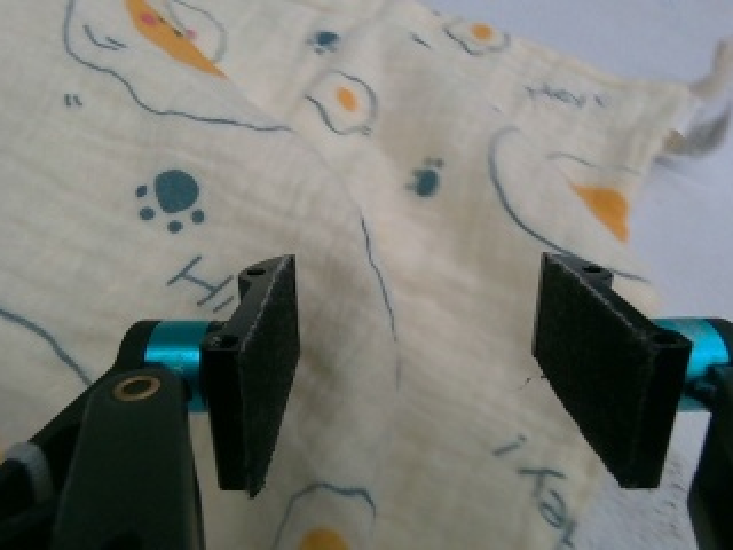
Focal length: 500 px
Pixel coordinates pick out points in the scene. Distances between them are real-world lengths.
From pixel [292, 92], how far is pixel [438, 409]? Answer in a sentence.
The vector from pixel [292, 92] to pixel [438, 409] has a length of 13.9 cm.
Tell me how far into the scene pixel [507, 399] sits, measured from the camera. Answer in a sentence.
Pixel [507, 399] is at a depth of 13.4 cm.
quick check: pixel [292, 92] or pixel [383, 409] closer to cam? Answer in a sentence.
Between pixel [292, 92] and pixel [383, 409], the one that comes first in depth is pixel [383, 409].
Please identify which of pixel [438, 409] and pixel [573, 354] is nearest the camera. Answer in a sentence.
Out of pixel [438, 409] and pixel [573, 354], closest to the camera is pixel [573, 354].
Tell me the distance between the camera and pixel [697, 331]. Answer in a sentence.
Seen from the camera, pixel [697, 331] lies at a depth of 7.5 cm.
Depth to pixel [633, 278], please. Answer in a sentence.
The distance between the lens and pixel [633, 278] is 15.4 cm.
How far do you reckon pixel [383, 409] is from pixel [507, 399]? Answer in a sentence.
Measured in 3D, the distance from pixel [383, 409] to pixel [507, 399] is 3.7 cm.
